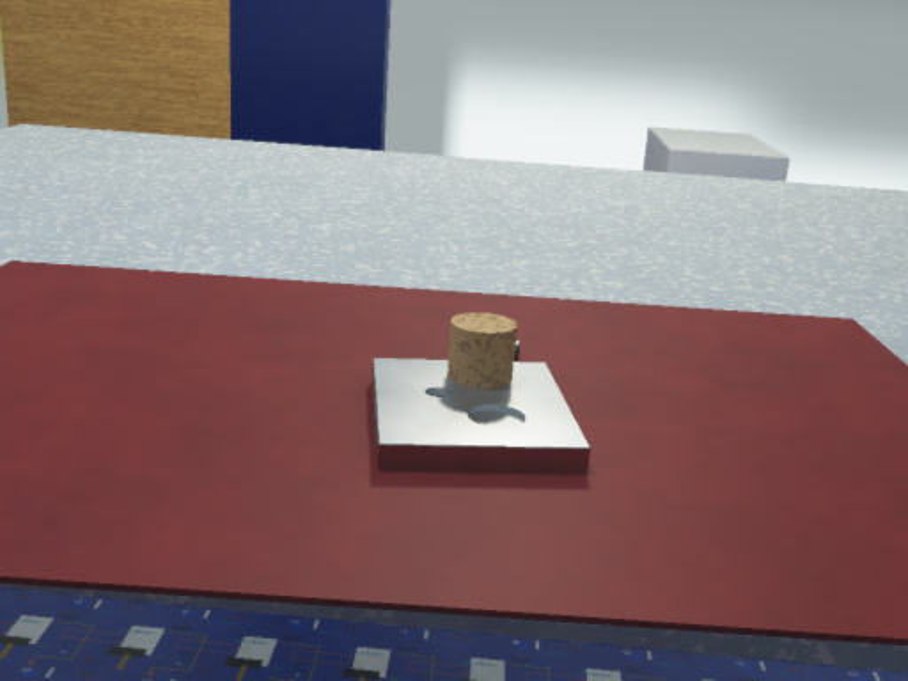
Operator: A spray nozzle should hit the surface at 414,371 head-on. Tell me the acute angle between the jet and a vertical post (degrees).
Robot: 0 degrees
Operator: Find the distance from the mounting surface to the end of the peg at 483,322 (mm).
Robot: 31 millimeters
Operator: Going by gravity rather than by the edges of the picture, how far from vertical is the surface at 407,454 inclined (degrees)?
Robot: 1 degree
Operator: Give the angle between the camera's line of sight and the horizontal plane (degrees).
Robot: 19 degrees
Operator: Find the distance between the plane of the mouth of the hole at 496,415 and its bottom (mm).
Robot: 3 millimeters
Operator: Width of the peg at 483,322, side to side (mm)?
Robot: 36 millimeters
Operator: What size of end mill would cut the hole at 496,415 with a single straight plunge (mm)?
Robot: 30 millimeters
